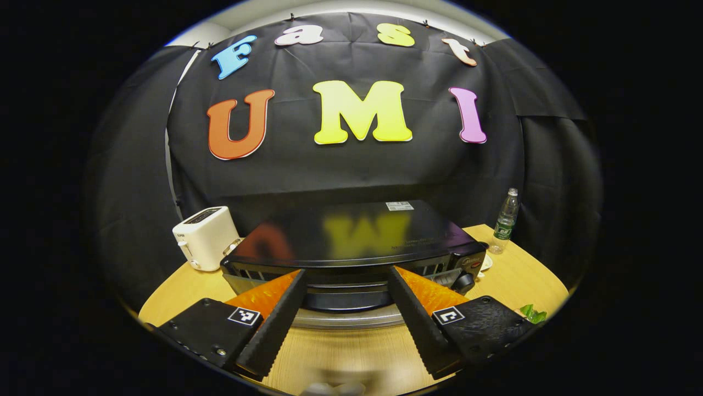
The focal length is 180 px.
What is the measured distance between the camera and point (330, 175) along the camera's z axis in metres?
0.50

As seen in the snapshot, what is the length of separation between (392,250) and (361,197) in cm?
36.4

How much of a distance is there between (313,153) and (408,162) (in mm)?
292

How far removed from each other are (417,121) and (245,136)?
0.57 m

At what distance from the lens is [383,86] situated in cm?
45.1

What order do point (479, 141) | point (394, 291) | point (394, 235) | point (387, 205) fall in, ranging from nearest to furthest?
point (394, 291) → point (394, 235) → point (387, 205) → point (479, 141)

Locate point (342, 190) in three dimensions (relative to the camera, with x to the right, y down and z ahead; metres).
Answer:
(-0.018, -0.041, 0.513)

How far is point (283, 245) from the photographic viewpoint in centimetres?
18.7

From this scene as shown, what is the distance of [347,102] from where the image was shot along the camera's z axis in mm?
462

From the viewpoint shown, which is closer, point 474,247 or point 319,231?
point 474,247

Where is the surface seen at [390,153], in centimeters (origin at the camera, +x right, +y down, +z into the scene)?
(12.4, -16.9, 50.2)

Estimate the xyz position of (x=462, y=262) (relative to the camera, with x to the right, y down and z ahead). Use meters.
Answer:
(0.116, 0.069, 0.142)

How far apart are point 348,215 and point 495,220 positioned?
756 mm

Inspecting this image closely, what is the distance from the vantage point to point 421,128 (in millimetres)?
489

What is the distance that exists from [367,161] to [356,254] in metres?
0.39

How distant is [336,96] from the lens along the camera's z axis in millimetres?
454

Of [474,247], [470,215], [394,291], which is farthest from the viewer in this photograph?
[470,215]

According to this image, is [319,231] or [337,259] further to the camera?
[319,231]

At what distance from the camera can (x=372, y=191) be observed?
1.705ft

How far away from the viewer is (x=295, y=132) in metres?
0.47

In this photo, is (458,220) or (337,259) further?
(458,220)

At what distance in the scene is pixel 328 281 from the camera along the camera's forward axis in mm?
150

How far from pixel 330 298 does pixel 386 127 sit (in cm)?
52.0
